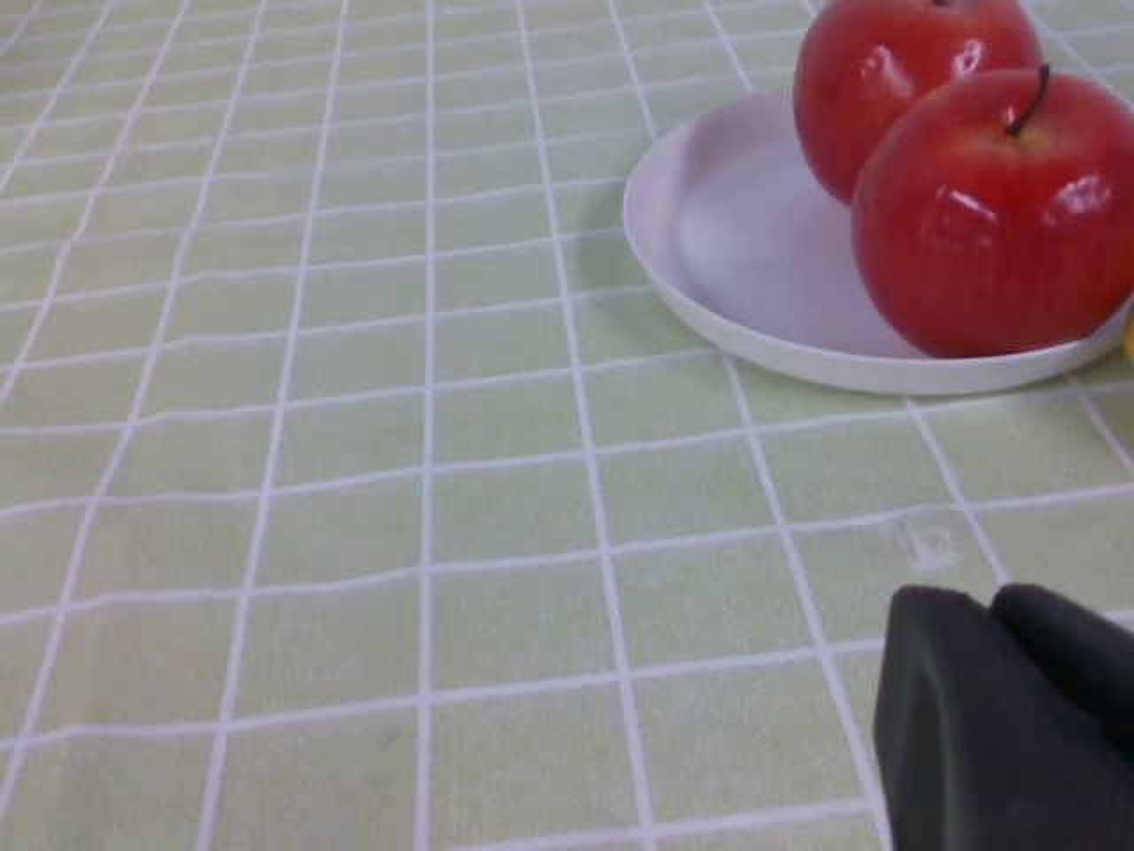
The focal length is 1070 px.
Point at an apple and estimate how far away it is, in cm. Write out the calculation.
Position in the image: (993, 213)
Opposite edges: (993, 71), (993, 355)
Size in the image = 355 - 71 = 284 px
Physical size ≈ 7.8 cm
Distance from the camera = focal length * physical size / size in the image = 1070 * 7.8 / 284 = 29.4 cm
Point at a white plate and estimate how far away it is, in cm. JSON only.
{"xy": [727, 233], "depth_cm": 39.4}
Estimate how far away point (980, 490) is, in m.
0.29
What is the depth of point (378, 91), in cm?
52.9
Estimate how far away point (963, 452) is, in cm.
30.2
